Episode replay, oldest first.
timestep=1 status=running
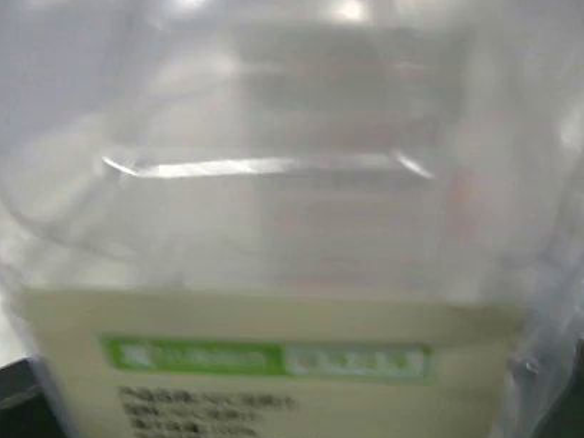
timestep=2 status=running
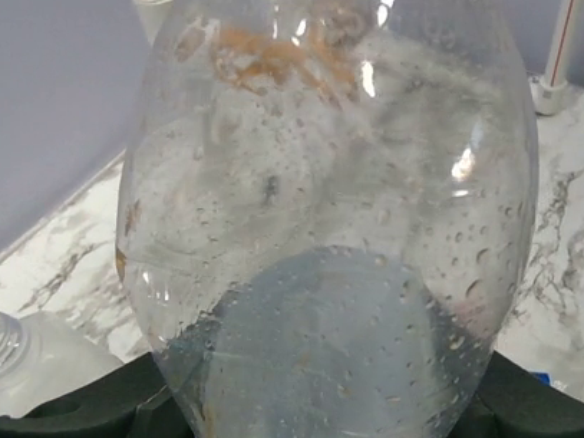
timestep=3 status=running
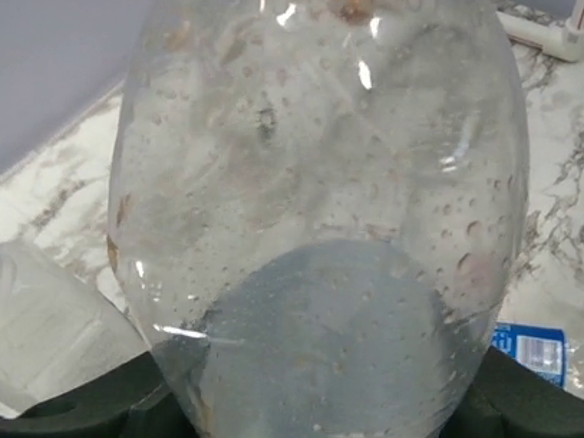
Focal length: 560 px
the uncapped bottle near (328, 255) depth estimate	62 millimetres
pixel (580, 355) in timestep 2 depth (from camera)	495 millimetres
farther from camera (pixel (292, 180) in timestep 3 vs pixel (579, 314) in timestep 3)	Pixel (579, 314) in timestep 3
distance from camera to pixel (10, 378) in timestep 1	96 millimetres
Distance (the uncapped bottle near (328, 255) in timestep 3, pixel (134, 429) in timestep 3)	33 millimetres
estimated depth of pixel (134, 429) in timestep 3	72 millimetres
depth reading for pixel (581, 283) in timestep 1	395 millimetres
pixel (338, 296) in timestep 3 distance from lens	63 millimetres
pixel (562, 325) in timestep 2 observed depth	516 millimetres
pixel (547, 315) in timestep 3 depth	473 millimetres
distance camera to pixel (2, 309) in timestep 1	533 millimetres
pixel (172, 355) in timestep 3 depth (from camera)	71 millimetres
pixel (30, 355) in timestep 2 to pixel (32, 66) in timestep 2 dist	398 millimetres
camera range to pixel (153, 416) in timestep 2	77 millimetres
